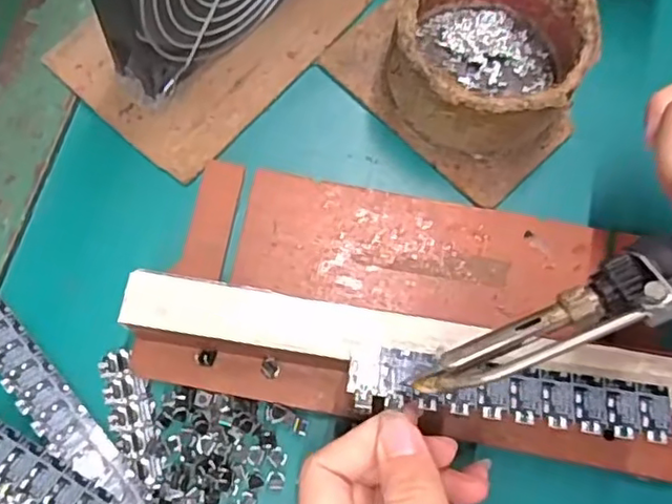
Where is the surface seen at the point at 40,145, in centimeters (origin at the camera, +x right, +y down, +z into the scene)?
(-13.7, -4.9, 28.8)

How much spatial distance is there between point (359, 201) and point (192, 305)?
3.67 inches

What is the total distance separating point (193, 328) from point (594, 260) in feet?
0.56

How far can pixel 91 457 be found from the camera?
9.44 inches

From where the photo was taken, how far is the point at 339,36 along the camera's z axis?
0.32m

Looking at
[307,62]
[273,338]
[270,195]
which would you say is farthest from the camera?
[307,62]

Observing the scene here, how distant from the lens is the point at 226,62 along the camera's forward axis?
0.31m

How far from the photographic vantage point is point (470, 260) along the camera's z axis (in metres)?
0.28

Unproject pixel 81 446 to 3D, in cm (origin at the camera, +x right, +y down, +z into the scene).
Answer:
(-9.8, 7.5, 24.1)

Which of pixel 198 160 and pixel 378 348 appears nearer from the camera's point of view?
pixel 378 348

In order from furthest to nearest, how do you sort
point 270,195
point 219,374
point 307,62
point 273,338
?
1. point 307,62
2. point 270,195
3. point 219,374
4. point 273,338

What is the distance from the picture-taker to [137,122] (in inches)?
11.65

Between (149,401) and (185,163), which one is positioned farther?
(185,163)

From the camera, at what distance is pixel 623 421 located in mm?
230

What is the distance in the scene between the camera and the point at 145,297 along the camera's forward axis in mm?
232

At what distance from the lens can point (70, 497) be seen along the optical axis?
0.23 m

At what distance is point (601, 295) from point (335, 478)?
0.10 metres

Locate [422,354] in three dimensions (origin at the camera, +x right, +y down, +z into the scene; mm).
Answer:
(30, 36, 233)

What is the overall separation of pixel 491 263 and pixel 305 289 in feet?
0.26

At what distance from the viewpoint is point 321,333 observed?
235 mm

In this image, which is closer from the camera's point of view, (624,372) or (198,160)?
(624,372)

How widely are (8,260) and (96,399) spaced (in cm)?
7.4

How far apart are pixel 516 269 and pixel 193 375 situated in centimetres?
14.2
